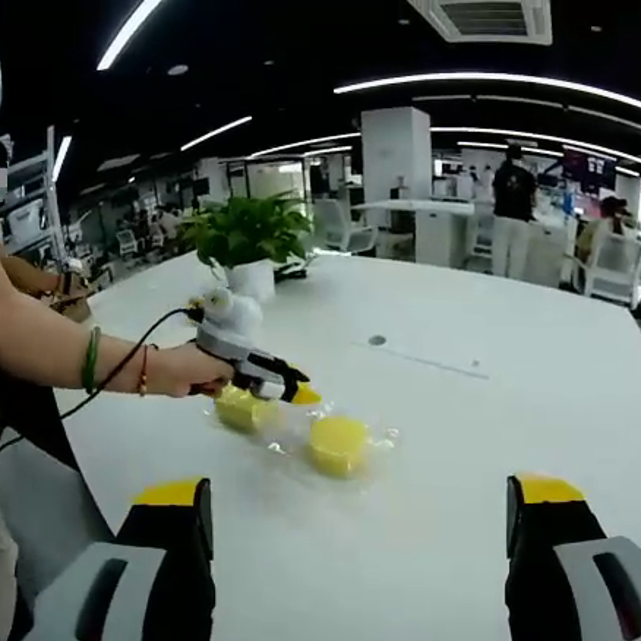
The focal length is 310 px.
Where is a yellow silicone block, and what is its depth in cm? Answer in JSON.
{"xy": [338, 438], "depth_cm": 37.7}
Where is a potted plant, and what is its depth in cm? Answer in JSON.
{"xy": [242, 234], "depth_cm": 72.0}
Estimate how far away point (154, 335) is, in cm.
74.5
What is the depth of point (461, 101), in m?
4.007
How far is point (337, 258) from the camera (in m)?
1.282
